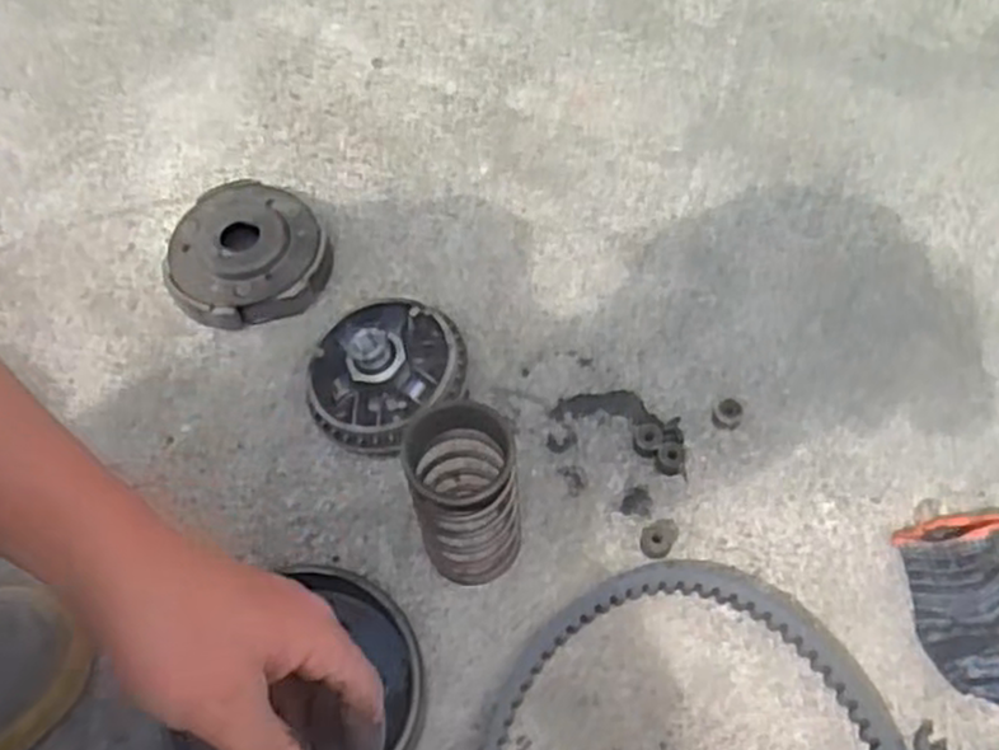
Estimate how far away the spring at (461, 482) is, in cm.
53.1
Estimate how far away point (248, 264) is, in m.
0.663
